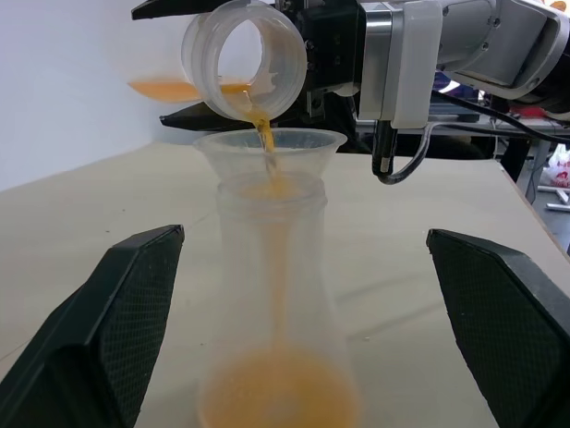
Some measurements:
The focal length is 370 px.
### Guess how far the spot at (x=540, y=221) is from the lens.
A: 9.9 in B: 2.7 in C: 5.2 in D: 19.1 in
D: 19.1 in

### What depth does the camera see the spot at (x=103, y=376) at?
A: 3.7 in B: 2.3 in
B: 2.3 in

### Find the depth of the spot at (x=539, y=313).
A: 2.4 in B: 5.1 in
A: 2.4 in

